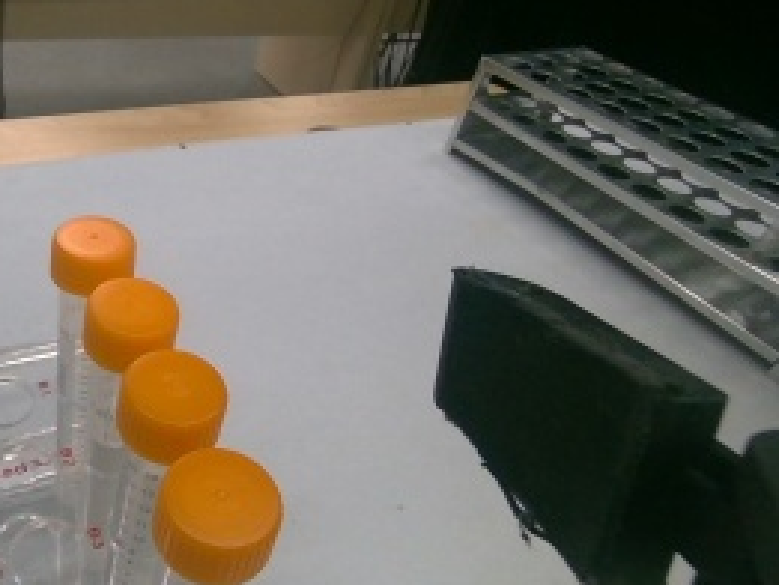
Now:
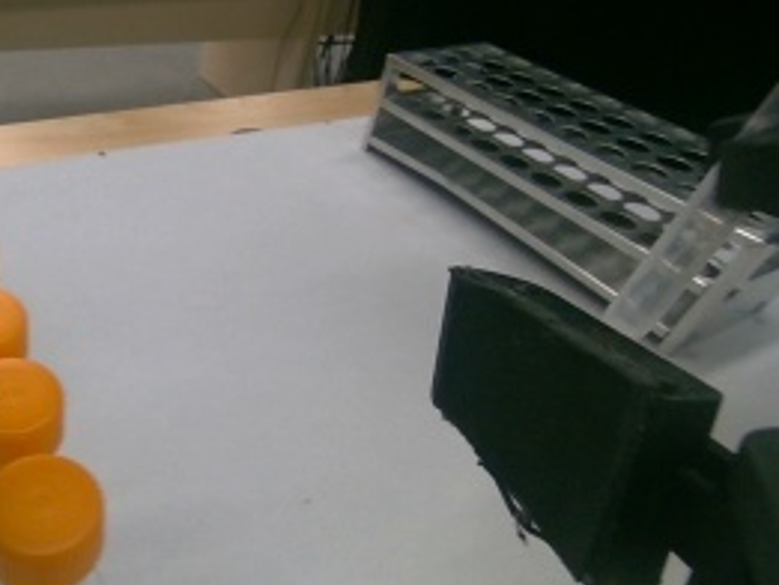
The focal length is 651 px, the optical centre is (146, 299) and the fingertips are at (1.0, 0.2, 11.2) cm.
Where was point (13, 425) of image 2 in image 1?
[183, 416]
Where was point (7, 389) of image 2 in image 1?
[169, 381]
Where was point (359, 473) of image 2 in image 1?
[452, 482]
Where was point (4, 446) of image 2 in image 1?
[170, 437]
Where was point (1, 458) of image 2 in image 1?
[166, 450]
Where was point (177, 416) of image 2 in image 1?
[267, 412]
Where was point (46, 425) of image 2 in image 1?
[214, 416]
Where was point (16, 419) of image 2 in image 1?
[184, 410]
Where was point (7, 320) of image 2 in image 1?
[154, 310]
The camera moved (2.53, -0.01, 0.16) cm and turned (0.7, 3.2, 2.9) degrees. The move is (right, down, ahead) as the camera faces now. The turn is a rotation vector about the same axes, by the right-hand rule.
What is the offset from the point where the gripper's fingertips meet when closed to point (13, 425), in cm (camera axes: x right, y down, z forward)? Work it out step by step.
In image 1: (183, 416)
Lens distortion: small
Corrected for the turn = (183, 416) rotated by (-0.7, -3.2, -2.9) degrees = (153, 423)
Disparity in x = 153 - 13 = 140 px
Pixels from centre = 153 - 146 = 7 px
Depth = (focal length * move right - pixels from centre * move ahead) / disparity = (651 * 2.53 - 7 * 0.16) / 140 = (1647.03 - 1.12) / 140 = 1645.91 / 140 = 11.8 cm
Right of the camera = (x - centre x) * depth / focal length = (13 - 146) * 11.8 / 651 = -2.4 cm
Down from the camera = (y - centre y) * depth / focal length = (425 - 299) * 11.8 / 651 = 2.3 cm
Offset = (right, down, depth) - fingertips = (-2.4, 2.3, 11.8) - (1.0, 0.2, 11.2) = (-3.4, 2.1, 0.6) cm
Between the fingers? no
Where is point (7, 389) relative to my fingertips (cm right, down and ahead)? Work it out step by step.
In image 1: (169, 381)
Lens distortion: small
Corrected for the turn = (169, 381) rotated by (-0.7, -3.2, -2.9) degrees = (137, 389)
Disparity in x = 137 - 7 = 130 px
Pixels from centre = 137 - 146 = -9 px
Depth = (focal length * move right - pixels from centre * move ahead) / disparity = (651 * 2.53 - (-9) * 0.16) / 130 = (1647.03 - (-1.44)) / 130 = 1648.47 / 130 = 12.7 cm
Right of the camera = (x - centre x) * depth / focal length = (7 - 146) * 12.7 / 651 = -2.7 cm
Down from the camera = (y - centre y) * depth / focal length = (389 - 299) * 12.7 / 651 = 1.8 cm
Offset = (right, down, depth) - fingertips = (-2.7, 1.8, 12.7) - (1.0, 0.2, 11.2) = (-3.7, 1.6, 1.5) cm
Between the fingers? no
